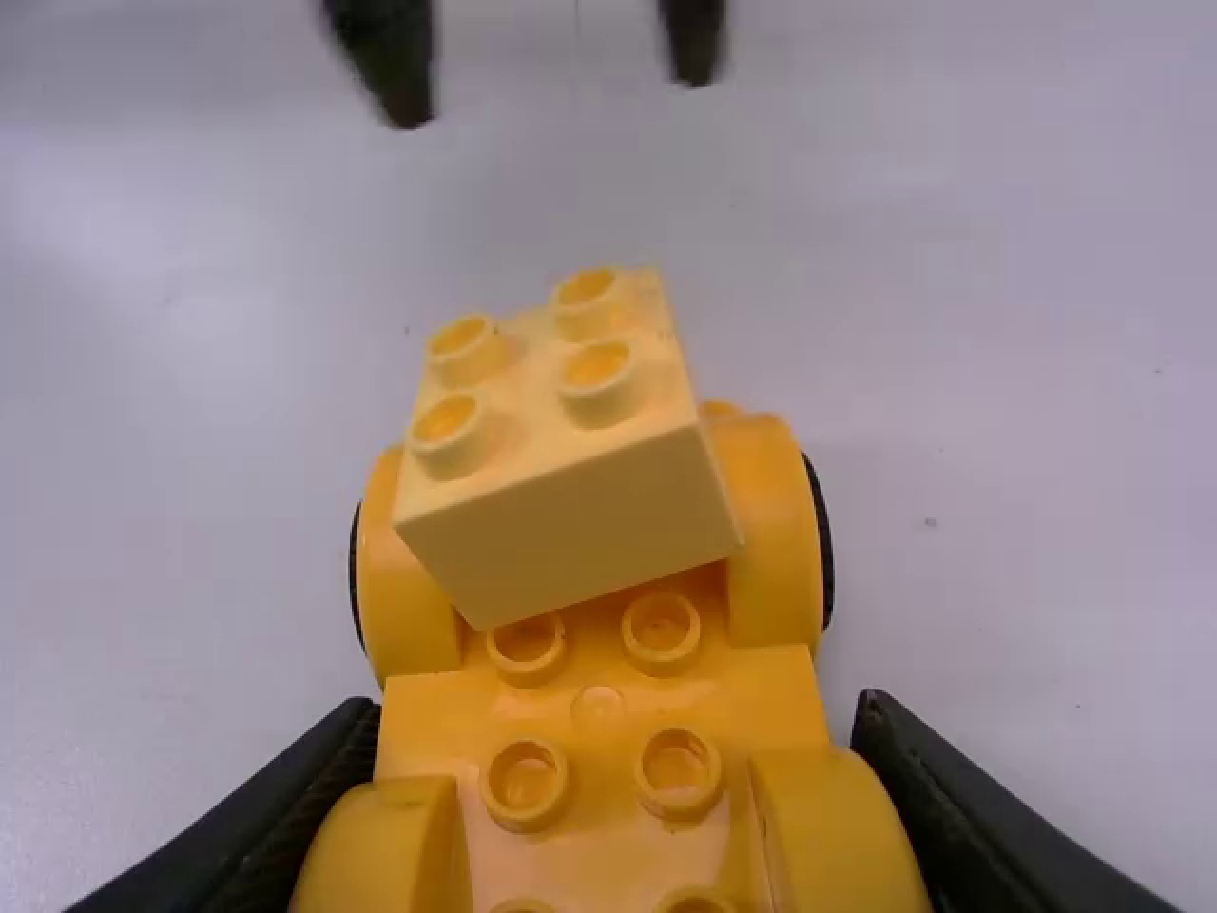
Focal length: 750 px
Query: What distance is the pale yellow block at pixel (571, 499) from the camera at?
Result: Approx. 7.5 cm
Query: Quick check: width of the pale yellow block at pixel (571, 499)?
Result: Approx. 3.2 cm
